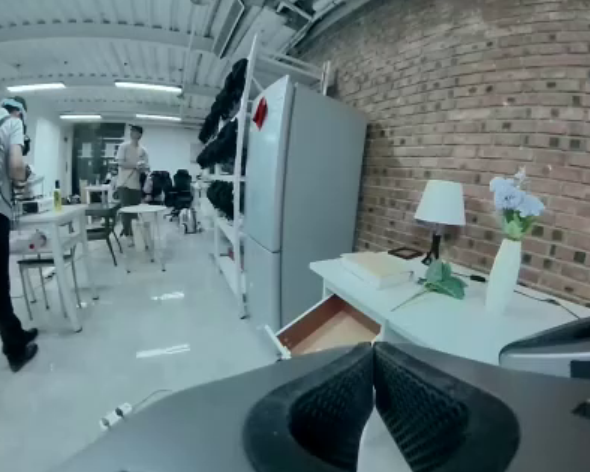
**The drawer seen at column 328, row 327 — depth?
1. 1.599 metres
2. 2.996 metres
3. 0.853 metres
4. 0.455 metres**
3

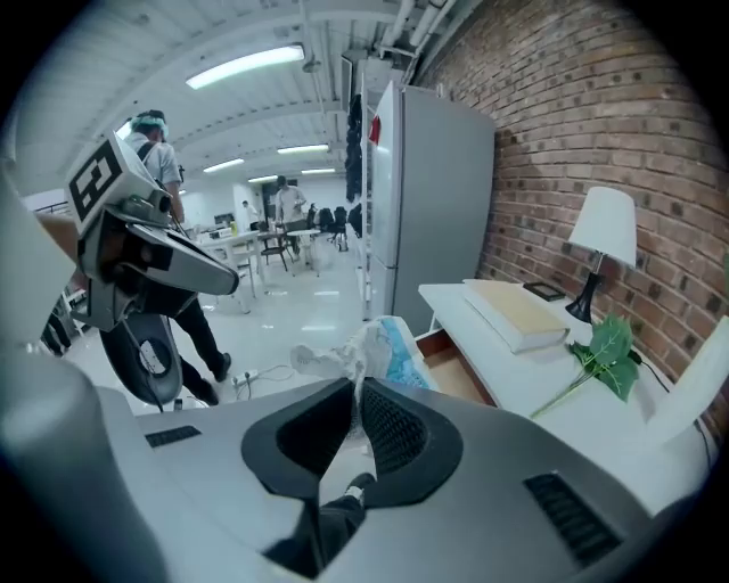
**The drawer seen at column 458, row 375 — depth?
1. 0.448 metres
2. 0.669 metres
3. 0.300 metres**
1

